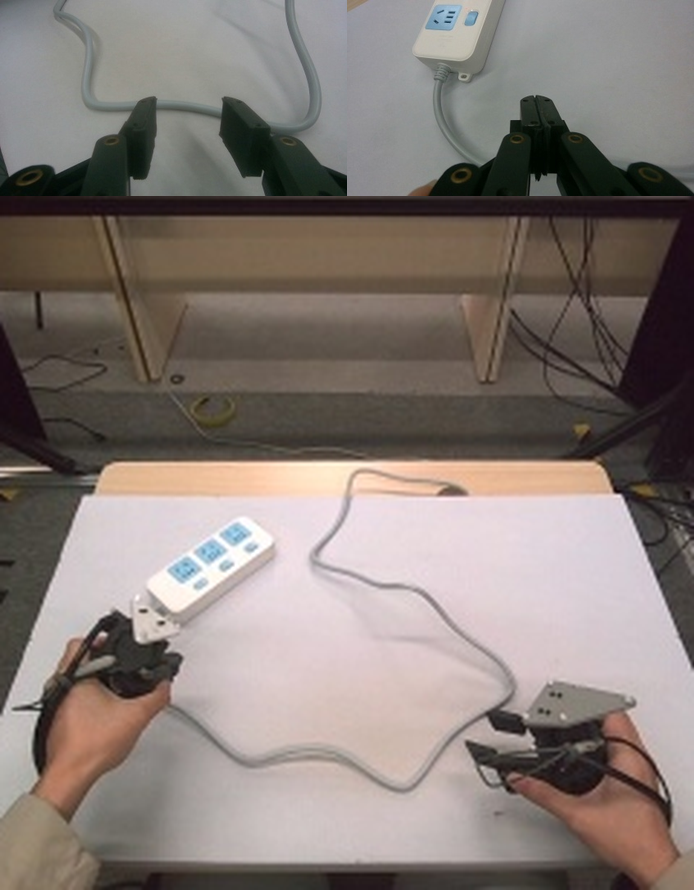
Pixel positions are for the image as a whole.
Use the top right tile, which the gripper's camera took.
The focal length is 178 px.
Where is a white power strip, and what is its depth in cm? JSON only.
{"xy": [454, 31], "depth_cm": 17.8}
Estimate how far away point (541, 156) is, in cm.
8.0
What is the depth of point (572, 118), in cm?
15.6
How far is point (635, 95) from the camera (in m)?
0.154
